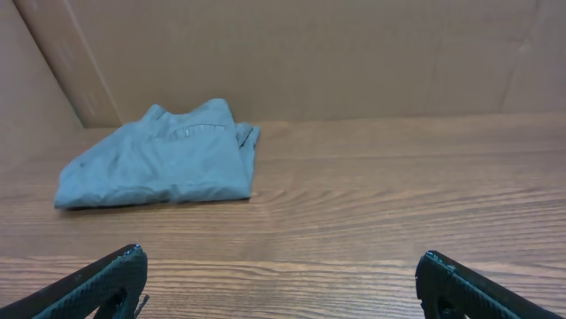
(1) Who's farther from the camera here, the spot at pixel (42, 59) or the spot at pixel (518, 241)?
Solution: the spot at pixel (42, 59)
(2) Give me the range from the camera to the cardboard-coloured wall at (309, 53).
Solution: 532 mm
(3) Let me know whether the spot at pixel (44, 77) is farther from the camera than 1000 mm. Reply YES or NO.
Solution: NO
(4) Where along the depth axis is the spot at pixel (471, 243), counting from the camera?
Solution: 301 mm
(5) Does the spot at pixel (98, 229) appear closer to the camera than the spot at pixel (240, 286) in this picture? Reply YES or NO.
Solution: NO
(6) How far away from the viewer does the spot at pixel (291, 266) sit?
Solution: 294 mm
